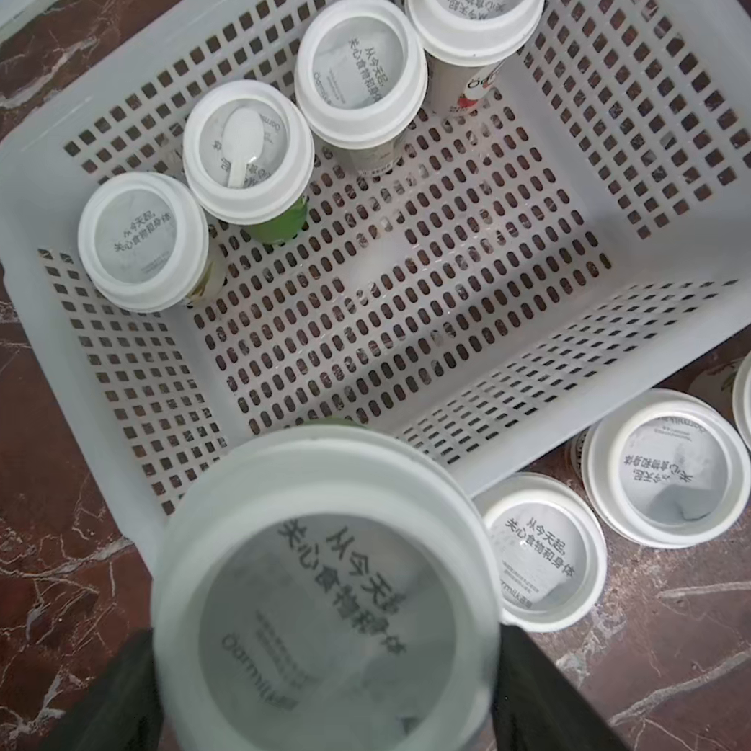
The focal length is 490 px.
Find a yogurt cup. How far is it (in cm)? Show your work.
Location: (361, 65)
Opposite edges: (297, 58), (419, 107)
Size in pixels = sqrt((419 - 297)^2 + (107 - 58)^2) = 131 px
True size ≈ 6.9 cm
Depth = focal length * true size / size in pixels = 490 * 6.9 / 131 = 25.8 cm
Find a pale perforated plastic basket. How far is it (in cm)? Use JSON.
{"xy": [582, 230], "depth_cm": 31.1}
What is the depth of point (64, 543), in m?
0.35
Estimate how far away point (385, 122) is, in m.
0.25
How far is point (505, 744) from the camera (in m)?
0.09
